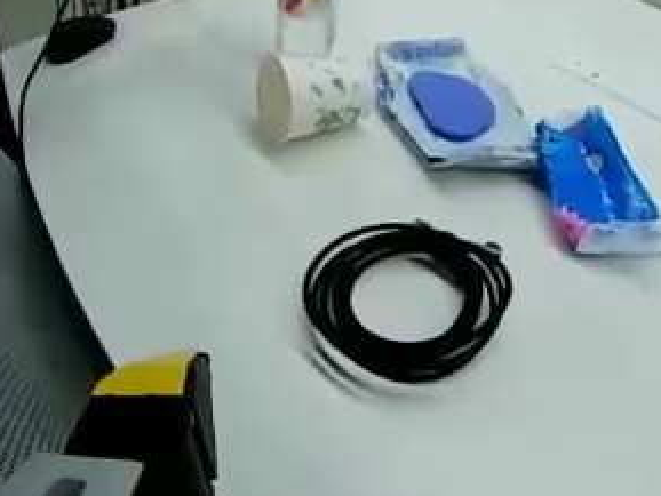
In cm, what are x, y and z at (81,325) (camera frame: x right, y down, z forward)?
(-15.4, 5.3, 26.5)

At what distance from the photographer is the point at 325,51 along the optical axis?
46.7 centimetres

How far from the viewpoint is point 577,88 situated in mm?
494

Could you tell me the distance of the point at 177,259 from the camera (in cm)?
30.4

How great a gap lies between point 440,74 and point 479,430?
0.36m

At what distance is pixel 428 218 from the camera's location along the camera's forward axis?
0.34 m

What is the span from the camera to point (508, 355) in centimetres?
26.1

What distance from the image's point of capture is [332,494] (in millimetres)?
210

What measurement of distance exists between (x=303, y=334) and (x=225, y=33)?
16.45 inches

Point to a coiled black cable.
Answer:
(408,298)

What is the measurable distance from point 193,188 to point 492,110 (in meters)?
0.28

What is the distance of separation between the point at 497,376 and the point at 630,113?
39.8 cm

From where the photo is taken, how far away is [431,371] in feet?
0.82

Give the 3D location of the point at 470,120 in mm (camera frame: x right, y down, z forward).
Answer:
(123, -114, 406)

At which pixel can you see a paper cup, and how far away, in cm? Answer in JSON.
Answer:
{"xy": [312, 94], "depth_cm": 35.2}

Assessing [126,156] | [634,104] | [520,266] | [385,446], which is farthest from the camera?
[634,104]

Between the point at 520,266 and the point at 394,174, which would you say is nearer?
the point at 520,266

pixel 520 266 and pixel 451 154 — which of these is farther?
pixel 451 154

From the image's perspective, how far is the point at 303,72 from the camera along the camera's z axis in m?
0.35

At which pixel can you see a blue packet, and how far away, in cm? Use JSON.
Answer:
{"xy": [598, 184], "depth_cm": 33.4}
